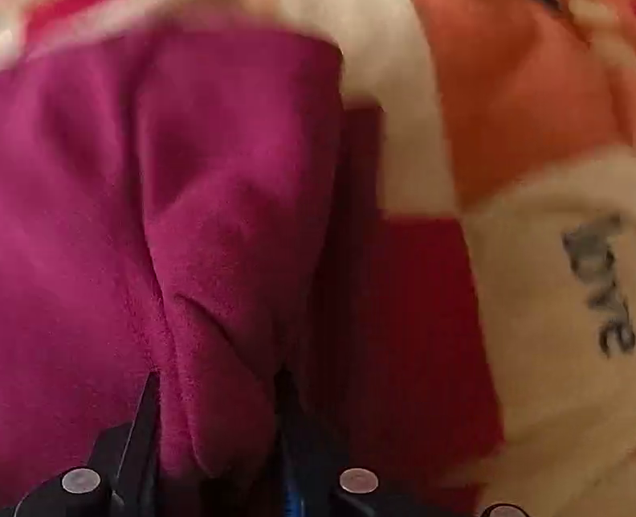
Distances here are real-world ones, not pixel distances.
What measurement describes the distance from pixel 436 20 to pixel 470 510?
0.702ft

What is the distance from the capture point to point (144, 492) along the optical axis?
7.3 centimetres

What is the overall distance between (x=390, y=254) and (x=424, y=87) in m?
0.086

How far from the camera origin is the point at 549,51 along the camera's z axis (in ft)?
0.690

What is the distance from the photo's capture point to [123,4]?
0.306 metres

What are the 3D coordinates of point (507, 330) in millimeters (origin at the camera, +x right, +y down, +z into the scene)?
(72, 26, 175)

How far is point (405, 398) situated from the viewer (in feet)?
0.546

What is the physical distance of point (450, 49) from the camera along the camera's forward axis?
22.0 cm

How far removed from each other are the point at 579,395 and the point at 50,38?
41.0cm

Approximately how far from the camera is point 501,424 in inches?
6.06

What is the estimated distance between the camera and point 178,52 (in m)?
0.171

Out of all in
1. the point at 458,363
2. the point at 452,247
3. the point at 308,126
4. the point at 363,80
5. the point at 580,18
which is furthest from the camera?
the point at 580,18

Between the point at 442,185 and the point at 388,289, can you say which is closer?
the point at 388,289

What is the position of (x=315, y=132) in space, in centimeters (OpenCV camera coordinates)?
(0.0, -4.0, 15.3)

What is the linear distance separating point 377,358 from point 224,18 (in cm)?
19.8

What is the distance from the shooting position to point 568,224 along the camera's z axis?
178mm

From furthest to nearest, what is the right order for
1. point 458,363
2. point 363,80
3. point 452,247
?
point 363,80, point 452,247, point 458,363

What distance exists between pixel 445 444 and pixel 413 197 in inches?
3.97

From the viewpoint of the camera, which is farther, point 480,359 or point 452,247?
point 452,247

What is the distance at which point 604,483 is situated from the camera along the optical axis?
0.439 feet

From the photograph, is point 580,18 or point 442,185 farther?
point 580,18

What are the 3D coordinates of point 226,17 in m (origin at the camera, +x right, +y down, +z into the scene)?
(-0.047, -0.135, 0.250)

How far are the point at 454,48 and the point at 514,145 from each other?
0.058 m
